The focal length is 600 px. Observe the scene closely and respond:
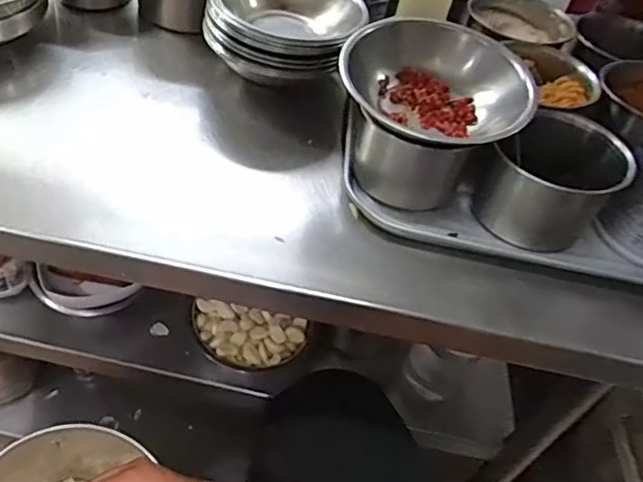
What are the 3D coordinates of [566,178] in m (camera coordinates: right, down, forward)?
(0.227, -0.060, 0.599)

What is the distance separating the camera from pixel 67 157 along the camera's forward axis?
566mm

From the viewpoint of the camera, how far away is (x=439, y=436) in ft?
2.753

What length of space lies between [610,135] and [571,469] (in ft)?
2.488

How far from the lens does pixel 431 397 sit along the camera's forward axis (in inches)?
32.56

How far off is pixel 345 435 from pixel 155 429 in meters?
0.539

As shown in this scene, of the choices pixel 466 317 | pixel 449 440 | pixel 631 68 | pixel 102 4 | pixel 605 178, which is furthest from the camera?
pixel 449 440

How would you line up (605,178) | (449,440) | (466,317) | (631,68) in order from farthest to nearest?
(449,440) → (631,68) → (605,178) → (466,317)

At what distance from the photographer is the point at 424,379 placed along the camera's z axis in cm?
82.2

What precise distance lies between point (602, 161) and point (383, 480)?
1.286 ft

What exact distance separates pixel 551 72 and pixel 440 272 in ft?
0.914

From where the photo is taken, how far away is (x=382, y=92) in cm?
57.8

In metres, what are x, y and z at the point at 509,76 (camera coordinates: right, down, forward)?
(0.169, -0.151, 0.565)

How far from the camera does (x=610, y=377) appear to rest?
20.84 inches

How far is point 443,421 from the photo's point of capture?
83.4cm

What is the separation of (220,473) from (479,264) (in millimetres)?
755

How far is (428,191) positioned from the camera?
59.9 cm

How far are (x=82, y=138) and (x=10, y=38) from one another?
19.3cm

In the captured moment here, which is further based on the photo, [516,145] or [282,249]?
[516,145]

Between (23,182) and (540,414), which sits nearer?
(23,182)

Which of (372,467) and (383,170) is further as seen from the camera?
(372,467)

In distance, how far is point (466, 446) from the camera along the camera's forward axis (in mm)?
828

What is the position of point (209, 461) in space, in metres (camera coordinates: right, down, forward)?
(-0.208, 0.401, 1.100)
